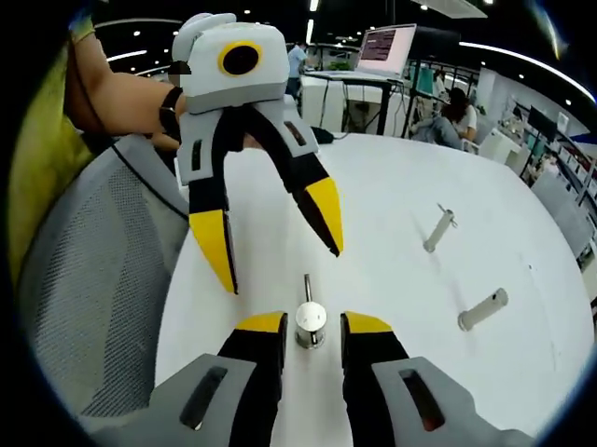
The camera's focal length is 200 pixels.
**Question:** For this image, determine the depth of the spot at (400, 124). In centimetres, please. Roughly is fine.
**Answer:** 163

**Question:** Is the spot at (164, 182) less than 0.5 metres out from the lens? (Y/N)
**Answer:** Y

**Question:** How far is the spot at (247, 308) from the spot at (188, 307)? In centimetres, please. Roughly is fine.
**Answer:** 7

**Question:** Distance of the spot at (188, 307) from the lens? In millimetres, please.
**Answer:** 167

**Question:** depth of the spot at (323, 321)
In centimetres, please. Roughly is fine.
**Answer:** 11

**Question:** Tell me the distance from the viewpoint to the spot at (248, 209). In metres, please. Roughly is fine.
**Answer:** 0.27

